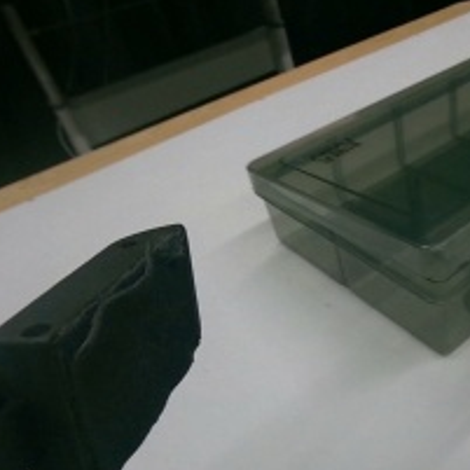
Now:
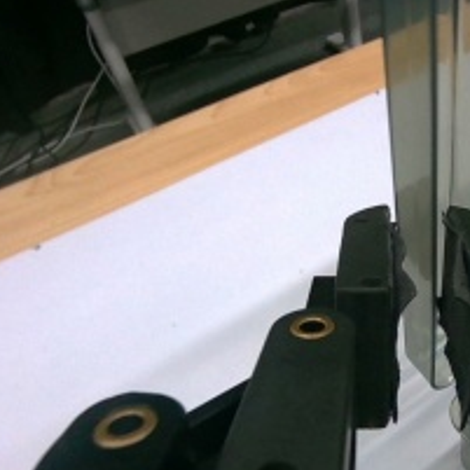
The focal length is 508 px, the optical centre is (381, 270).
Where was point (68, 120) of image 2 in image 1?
hidden
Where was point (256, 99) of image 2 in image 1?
[183, 119]
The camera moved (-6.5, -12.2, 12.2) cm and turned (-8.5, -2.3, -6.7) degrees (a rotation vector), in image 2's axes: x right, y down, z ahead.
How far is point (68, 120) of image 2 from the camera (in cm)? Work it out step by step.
Match in image 1: hidden, so can't triangulate
Depth ≈ 160.9 cm
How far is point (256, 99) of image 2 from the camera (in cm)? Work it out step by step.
Match in image 1: (183, 119)
Lens distortion: small
With the camera's turn undone = (183, 119) rotated by (8.5, 2.3, 6.7) degrees = (219, 13)
Disparity in y = 13 − 99 = -86 px
Pixels from centre = 13 − 270 = -257 px
Depth = (focal length × move down − pixels from centre × move ahead) ÷ disparity = (508 × (-12.2) − (-257) × 12.2) ÷ (-86) = (-6197.6 − (-3135.4)) ÷ (-86) = -3062.2 ÷ (-86) = 35.6 cm
